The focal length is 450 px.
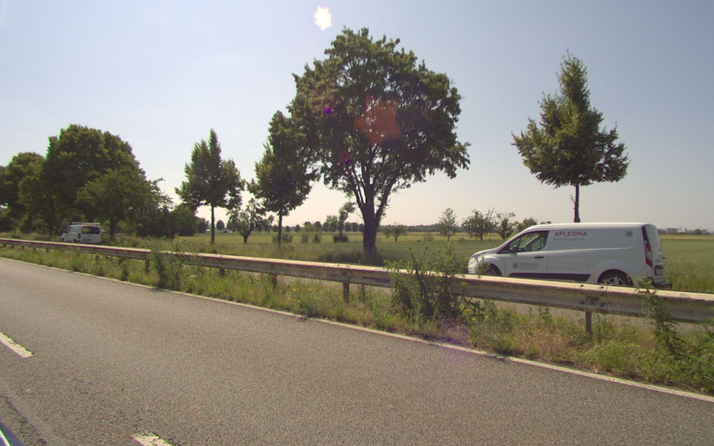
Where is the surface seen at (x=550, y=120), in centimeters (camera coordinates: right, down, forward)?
(870, -445, 2014)

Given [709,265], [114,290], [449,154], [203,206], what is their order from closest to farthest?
[709,265] → [114,290] → [449,154] → [203,206]

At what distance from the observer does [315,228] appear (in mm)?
70756

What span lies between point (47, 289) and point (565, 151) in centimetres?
1881

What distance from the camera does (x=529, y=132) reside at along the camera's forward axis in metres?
19.6

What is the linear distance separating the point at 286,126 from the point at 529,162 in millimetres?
12077

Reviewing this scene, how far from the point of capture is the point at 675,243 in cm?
958

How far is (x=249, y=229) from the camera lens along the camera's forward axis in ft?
202

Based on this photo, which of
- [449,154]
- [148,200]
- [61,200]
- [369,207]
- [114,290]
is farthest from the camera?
[61,200]

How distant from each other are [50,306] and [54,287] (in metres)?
2.80

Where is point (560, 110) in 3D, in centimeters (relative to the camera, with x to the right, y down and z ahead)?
(915, -490, 2015)

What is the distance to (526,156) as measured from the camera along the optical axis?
1938cm

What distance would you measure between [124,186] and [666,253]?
1923 inches

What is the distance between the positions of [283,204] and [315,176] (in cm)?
729

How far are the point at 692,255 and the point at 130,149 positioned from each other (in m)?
63.5

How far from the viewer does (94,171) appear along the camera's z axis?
178 feet

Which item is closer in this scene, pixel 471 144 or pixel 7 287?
pixel 7 287

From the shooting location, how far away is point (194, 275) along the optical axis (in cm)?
1082

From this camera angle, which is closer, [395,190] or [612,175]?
[612,175]

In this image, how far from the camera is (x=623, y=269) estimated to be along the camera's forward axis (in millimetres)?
10143

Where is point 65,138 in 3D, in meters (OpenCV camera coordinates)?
(-35.24, -9.92, 55.09)

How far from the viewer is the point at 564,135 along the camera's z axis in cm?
1873

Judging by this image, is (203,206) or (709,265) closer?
(709,265)
